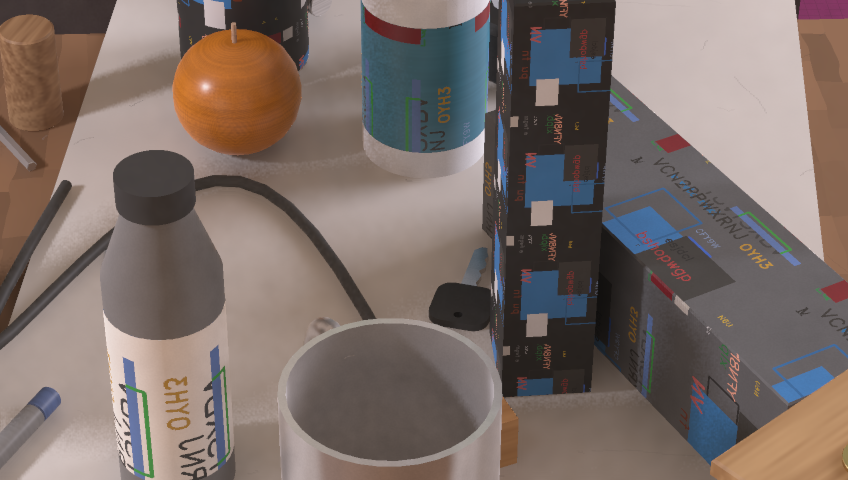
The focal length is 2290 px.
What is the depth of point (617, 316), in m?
0.975
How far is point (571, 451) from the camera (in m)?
0.949
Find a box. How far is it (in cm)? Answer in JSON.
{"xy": [549, 191], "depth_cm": 91.0}
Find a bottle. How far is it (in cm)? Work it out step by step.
Location: (166, 327)
Endpoints: (104, 321), (225, 312)
Size in the image = √((225 - 104)² + (321 - 312)²) = 121 px
True size ≈ 4.6 cm
Depth = focal length × true size / size in the image = 2290 × 4.6 / 121 = 87.1 cm
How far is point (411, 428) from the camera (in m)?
0.905
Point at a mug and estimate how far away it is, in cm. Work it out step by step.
Location: (389, 404)
Endpoints: (278, 398), (501, 398)
Size in the image = 501 - 278 = 223 px
True size ≈ 8.2 cm
Depth = focal length × true size / size in the image = 2290 × 8.2 / 223 = 84.2 cm
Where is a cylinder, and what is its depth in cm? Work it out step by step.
Location: (31, 72)
Endpoints: (24, 15), (37, 130)
Size in the image = √((37 - 24)² + (130 - 15)²) = 116 px
True size ≈ 5.7 cm
Depth = focal length × true size / size in the image = 2290 × 5.7 / 116 = 112.5 cm
